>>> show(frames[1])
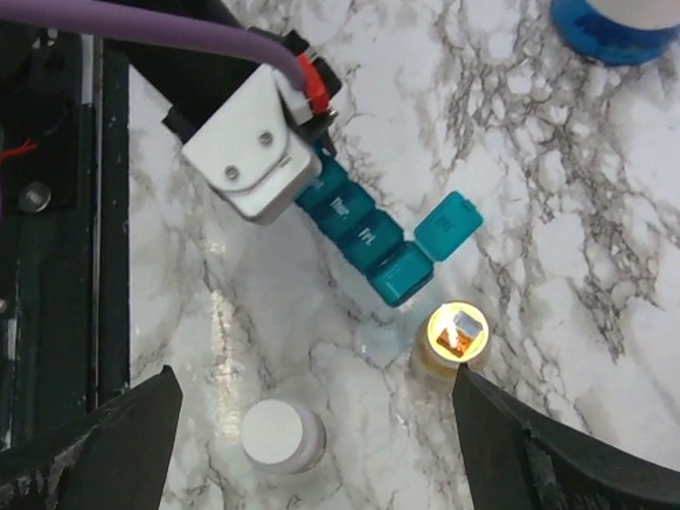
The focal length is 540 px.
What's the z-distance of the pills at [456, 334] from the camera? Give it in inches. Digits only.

12.6

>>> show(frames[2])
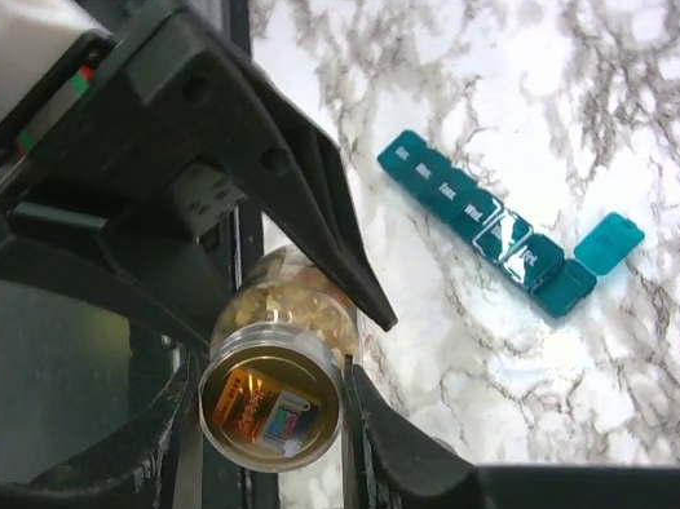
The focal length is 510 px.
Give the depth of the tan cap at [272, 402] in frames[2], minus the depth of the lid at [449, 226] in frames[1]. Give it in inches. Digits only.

-8.7

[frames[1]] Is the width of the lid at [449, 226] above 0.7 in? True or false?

True

